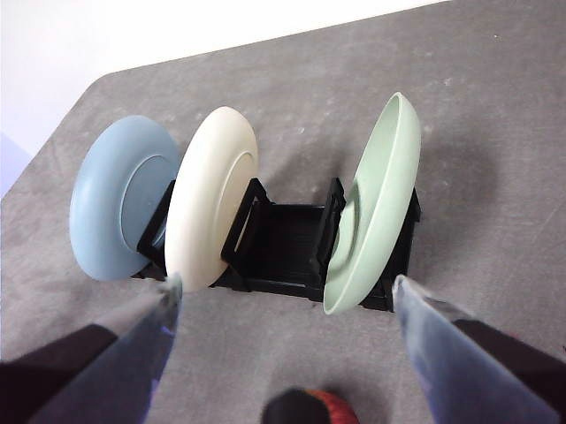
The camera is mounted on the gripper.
| the blue plate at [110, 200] left-right offset from the jaws (inches; count right as positive) | -7.3 |
| sensor-to-blue plate distance (inches) | 16.5 |
| lens-to-plate rack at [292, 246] distance (inches) | 18.6 |
